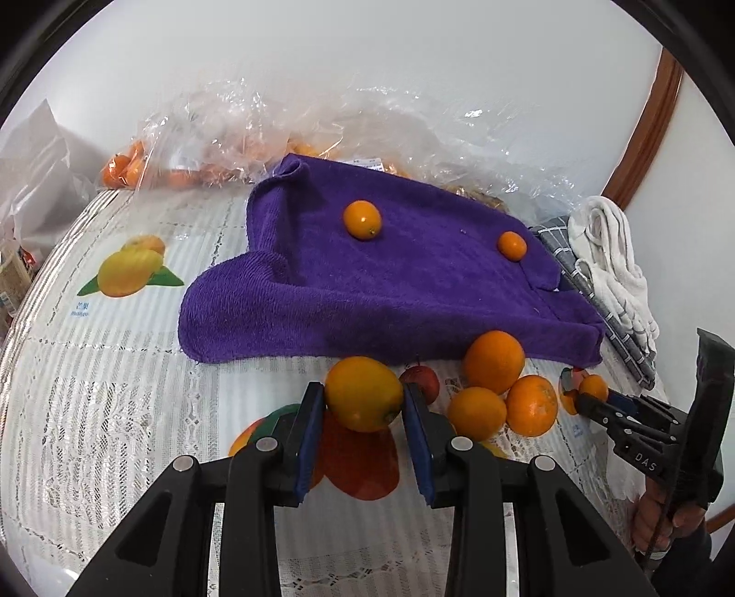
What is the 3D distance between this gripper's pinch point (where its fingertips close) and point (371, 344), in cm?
3.3

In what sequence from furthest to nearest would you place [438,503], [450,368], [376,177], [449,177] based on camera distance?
[449,177] > [376,177] > [450,368] > [438,503]

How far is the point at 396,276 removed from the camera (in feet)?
0.713

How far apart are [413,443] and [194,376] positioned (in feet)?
0.364

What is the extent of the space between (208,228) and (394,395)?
19.4 centimetres

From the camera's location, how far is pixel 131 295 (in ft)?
0.450

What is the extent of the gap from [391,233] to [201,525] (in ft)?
0.849

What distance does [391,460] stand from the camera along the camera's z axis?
0.423ft

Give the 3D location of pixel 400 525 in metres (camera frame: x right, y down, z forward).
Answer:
(0.017, 0.097, 0.107)

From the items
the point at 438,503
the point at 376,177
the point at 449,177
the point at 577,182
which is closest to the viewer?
the point at 438,503

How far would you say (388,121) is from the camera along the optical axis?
0.299 meters

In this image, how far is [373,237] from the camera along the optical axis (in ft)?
0.795

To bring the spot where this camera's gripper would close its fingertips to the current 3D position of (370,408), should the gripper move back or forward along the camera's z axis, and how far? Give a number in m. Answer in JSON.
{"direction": "back", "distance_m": 0.023}

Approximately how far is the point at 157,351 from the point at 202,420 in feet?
0.161

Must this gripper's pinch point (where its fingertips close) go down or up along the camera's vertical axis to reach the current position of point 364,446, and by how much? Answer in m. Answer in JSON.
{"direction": "down", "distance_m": 0.028}

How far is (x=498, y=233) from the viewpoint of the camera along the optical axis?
342 millimetres

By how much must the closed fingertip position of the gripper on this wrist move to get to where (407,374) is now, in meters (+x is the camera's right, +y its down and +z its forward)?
(0.023, -0.005, 0.016)

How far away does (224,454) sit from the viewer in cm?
10.6

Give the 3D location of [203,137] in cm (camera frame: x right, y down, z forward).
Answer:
(-15.9, -17.9, 20.3)

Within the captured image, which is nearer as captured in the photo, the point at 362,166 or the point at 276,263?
the point at 276,263

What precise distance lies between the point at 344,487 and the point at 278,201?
183 millimetres

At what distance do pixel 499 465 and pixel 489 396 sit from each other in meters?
0.076

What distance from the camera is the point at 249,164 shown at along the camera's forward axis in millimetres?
225

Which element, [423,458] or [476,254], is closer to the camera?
[423,458]

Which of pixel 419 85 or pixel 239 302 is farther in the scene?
pixel 419 85

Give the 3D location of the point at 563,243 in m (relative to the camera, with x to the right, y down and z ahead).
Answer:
(0.329, -0.125, 0.370)

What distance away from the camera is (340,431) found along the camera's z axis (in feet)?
0.432
